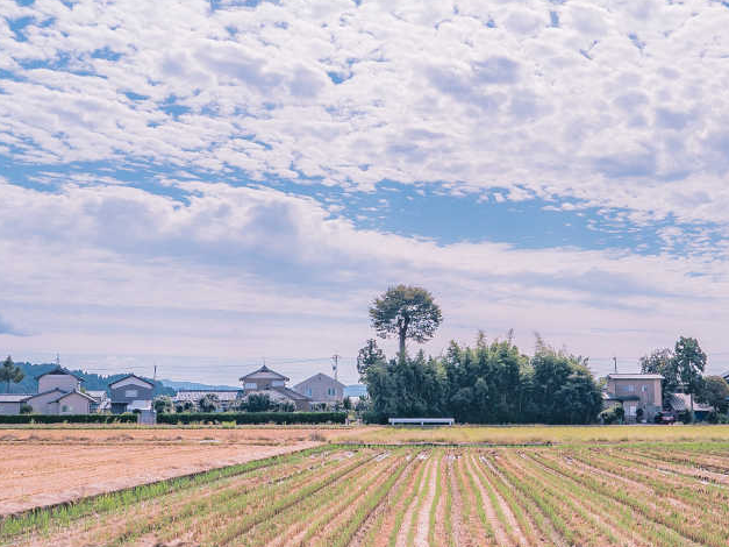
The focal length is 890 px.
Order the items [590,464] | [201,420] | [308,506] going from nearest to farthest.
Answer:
[308,506] → [590,464] → [201,420]

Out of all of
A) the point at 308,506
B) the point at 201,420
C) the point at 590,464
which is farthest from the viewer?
the point at 201,420

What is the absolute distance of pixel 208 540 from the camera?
44.3ft

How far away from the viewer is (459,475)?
2637cm

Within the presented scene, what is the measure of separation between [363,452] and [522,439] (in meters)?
12.5

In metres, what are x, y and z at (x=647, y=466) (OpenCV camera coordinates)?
(9.14, 6.20, 28.88)

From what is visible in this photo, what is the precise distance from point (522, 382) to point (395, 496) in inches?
2158

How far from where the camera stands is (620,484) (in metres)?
22.3

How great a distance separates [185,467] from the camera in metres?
28.1

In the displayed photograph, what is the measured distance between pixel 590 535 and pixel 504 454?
909 inches

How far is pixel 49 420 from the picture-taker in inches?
2671

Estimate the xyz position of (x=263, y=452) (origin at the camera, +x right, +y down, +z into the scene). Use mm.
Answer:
(-4033, 7255, 37414)

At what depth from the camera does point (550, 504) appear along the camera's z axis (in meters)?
17.7

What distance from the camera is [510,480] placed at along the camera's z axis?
2427 cm

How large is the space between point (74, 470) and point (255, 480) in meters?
6.15

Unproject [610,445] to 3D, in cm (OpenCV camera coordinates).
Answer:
(1168, 809, 4228)

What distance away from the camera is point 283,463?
31.5 meters

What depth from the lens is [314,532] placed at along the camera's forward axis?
14271 millimetres

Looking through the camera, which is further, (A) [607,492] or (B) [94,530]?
(A) [607,492]

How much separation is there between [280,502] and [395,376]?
188 feet

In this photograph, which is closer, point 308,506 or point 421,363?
point 308,506

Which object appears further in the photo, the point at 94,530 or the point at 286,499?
the point at 286,499

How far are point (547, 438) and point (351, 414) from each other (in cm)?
2882
